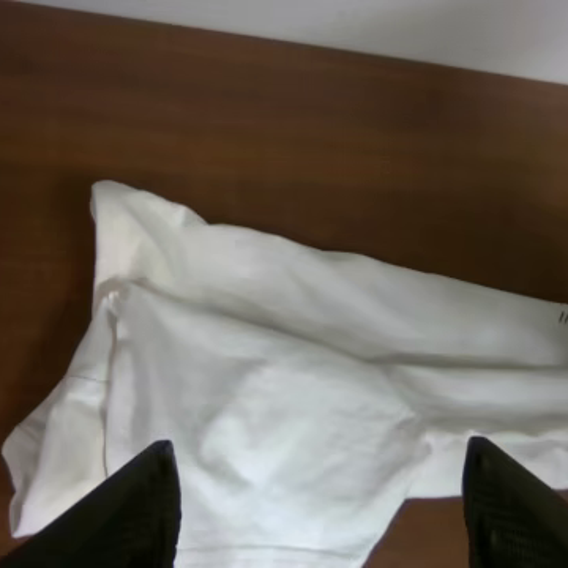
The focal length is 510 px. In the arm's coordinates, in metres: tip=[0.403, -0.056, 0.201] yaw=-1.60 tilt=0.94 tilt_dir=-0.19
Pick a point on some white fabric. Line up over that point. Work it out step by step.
White fabric: pixel (317, 365)
Spot straight below the gripper: (239, 514)
Gap right in the picture ≈ 0.039 m
Gap up in the picture ≈ 0.081 m
Picture right, in the arm's axes = (cos(yaw), sin(yaw)) = (cos(-1.60), sin(-1.60)) = (-0.029, -1.000)
Picture up, in the arm's axes = (-sin(yaw), cos(yaw)) = (1.000, -0.029)
Move = gap right × picture right + gap up × picture up = 0.039 × (-0.029, -1.000) + 0.081 × (1.000, -0.029) = (0.080, -0.041) m
Target = tip + move = (0.403, -0.056) + (0.080, -0.041) = (0.483, -0.097) m
Distance to move = √(0.080² + (-0.041)²) = 0.090 m
Lined up before moving (within 0.02 m)? 0.090 ≥ 0.02, so no
